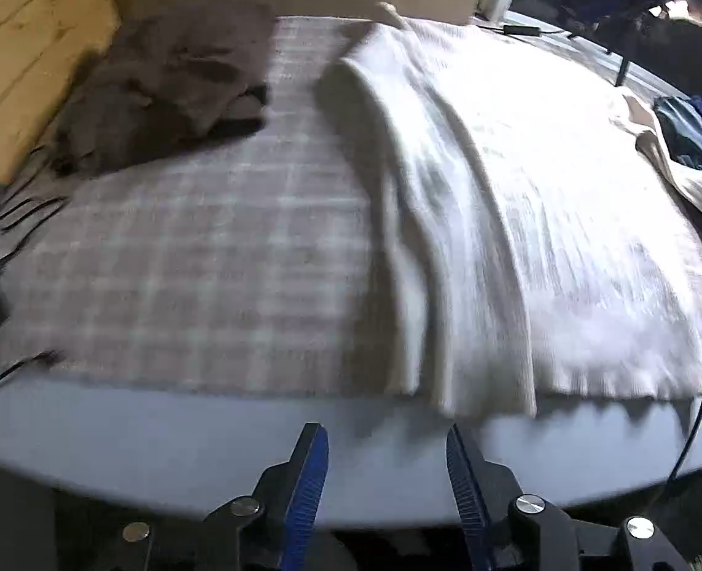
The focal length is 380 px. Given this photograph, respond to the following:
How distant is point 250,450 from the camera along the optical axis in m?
0.200

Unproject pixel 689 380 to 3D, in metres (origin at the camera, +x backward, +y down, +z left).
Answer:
(-0.226, 0.074, -0.298)

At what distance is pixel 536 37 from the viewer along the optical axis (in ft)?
1.736

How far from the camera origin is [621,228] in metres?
0.301

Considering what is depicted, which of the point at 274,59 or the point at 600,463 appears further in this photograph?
the point at 274,59

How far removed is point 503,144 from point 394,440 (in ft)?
0.974

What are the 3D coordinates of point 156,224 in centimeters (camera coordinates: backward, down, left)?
(-27.5, -5.3, 15.7)

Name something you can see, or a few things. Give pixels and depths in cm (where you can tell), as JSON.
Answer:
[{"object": "plaid cloth", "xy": [198, 262], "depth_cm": 25.9}, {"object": "cream knit sweater", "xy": [517, 206], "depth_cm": 29.7}, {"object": "folded brown garment", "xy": [167, 83]}]

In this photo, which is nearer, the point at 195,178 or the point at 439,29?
the point at 195,178

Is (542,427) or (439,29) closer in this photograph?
(542,427)

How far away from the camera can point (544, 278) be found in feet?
0.862

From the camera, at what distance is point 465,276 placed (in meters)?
0.252

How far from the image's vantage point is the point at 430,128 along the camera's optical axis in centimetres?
32.9

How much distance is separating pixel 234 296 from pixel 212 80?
0.797 ft

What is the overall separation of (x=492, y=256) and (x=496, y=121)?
191 mm

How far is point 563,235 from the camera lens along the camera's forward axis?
0.941 ft

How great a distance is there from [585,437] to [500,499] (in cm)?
19.4

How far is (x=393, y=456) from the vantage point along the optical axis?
203mm
